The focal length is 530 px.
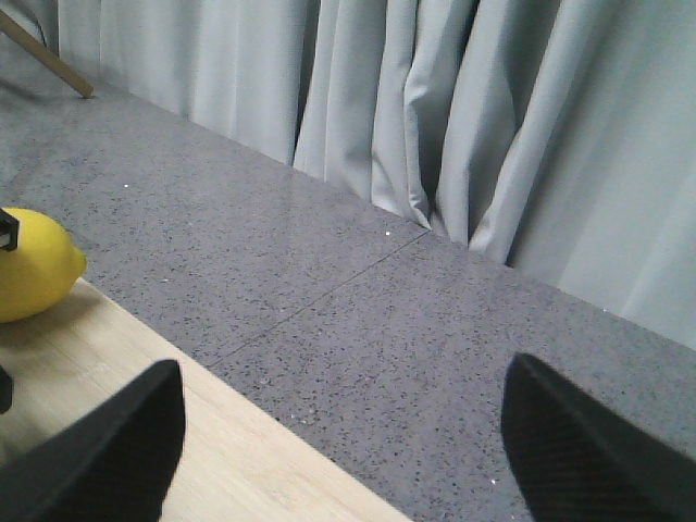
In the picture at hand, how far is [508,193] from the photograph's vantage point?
0.501 metres

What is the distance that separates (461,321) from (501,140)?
7.28 inches

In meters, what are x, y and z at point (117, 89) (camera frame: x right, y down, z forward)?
(-0.349, -0.239, 0.801)

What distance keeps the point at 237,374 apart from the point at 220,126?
0.466 m

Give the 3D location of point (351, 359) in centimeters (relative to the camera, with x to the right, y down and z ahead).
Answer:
(0.0, 7.6, 37.0)

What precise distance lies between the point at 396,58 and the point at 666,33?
22.6 cm

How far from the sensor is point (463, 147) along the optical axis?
50.6cm

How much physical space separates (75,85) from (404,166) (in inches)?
18.55

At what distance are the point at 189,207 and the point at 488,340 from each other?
0.308 m

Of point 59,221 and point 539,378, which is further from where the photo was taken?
point 59,221

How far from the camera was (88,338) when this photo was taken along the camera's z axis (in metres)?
0.316

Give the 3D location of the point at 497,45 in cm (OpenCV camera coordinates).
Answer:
(12.4, -17.4, 45.7)

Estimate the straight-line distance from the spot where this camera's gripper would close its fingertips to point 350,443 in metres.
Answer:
0.206

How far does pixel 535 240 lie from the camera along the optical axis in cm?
54.1

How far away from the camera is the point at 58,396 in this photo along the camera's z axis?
0.277 metres

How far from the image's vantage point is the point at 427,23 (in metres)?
0.484

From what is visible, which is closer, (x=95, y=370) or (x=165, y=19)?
(x=95, y=370)

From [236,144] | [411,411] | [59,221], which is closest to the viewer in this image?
[411,411]

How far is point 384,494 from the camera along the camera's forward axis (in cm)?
28.1

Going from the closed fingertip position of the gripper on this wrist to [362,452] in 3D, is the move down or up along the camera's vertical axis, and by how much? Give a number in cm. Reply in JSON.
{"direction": "down", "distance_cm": 8.3}

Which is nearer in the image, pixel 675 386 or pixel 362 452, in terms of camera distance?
pixel 362 452

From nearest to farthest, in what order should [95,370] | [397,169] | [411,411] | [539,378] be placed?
[539,378] → [95,370] → [411,411] → [397,169]

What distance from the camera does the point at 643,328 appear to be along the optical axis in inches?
18.69

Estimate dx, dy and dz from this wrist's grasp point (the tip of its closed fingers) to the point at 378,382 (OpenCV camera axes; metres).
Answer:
(0.017, 0.057, 0.238)

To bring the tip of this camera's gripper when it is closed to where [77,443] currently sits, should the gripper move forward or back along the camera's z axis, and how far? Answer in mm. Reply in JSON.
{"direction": "back", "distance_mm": 36}

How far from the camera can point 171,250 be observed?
0.449 m

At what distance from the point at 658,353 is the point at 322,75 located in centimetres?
42.3
